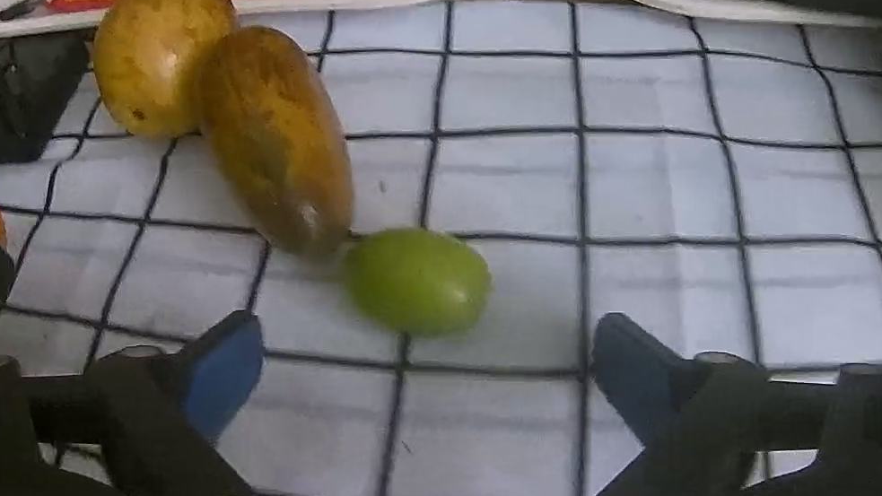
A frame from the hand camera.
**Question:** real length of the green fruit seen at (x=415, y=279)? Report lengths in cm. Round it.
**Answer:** 4 cm.

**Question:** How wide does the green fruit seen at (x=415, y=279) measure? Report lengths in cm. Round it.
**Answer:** 3 cm.

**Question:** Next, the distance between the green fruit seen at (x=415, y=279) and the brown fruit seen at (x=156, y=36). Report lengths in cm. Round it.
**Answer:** 11 cm.

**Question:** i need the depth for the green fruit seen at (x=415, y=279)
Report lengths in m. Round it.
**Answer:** 0.16 m.

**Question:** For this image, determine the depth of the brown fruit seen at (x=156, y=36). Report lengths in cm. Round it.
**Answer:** 20 cm.

